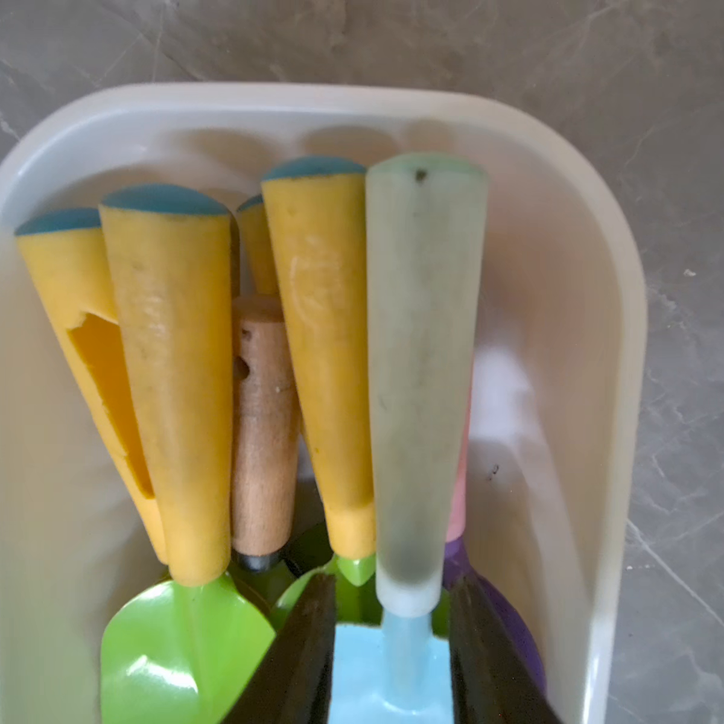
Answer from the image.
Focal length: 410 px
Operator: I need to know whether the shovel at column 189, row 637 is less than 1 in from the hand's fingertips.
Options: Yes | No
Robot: No
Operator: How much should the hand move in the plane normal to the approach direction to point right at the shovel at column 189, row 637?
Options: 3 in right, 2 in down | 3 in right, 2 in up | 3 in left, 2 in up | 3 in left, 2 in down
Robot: 3 in left, 2 in down
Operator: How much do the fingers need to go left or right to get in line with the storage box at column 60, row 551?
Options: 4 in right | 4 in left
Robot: 4 in left
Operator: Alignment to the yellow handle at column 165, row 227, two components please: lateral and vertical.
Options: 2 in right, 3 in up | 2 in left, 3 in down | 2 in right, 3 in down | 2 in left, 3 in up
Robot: 2 in left, 3 in up
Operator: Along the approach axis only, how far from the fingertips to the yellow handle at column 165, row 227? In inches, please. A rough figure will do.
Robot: 1 in
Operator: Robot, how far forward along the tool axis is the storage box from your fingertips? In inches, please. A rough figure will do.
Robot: 1 in
